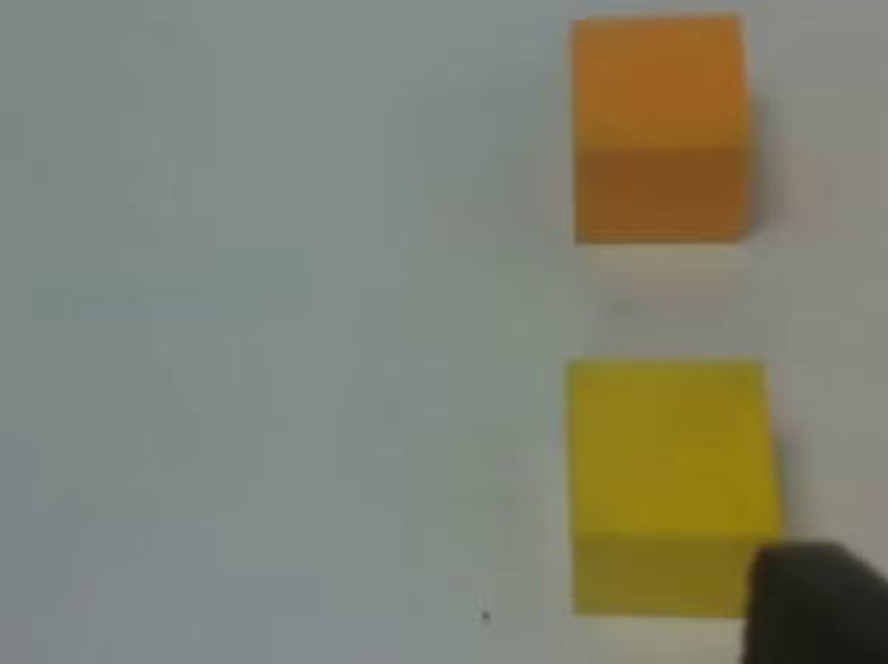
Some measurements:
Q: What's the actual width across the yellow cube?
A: 4.1 cm.
